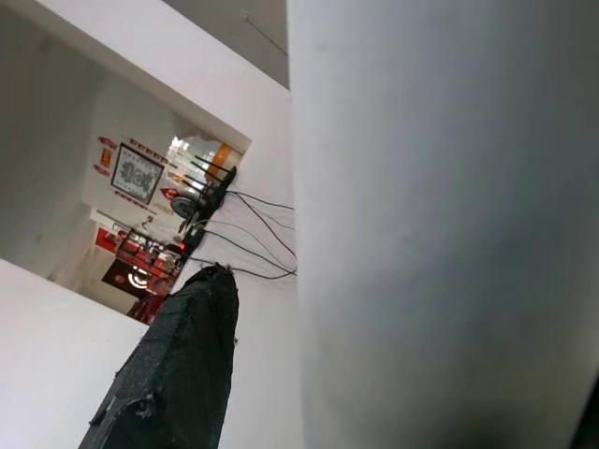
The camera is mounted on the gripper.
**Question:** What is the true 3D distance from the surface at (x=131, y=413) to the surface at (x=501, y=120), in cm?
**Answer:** 7.6 centimetres

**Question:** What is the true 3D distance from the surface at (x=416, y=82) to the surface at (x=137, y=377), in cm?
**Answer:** 6.9 centimetres

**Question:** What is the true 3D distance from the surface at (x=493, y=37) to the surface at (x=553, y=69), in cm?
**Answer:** 1.1 centimetres

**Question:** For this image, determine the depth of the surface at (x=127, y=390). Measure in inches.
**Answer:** 2.5 inches

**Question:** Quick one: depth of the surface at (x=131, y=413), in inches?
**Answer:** 2.4 inches

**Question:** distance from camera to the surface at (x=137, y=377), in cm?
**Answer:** 6.6 centimetres

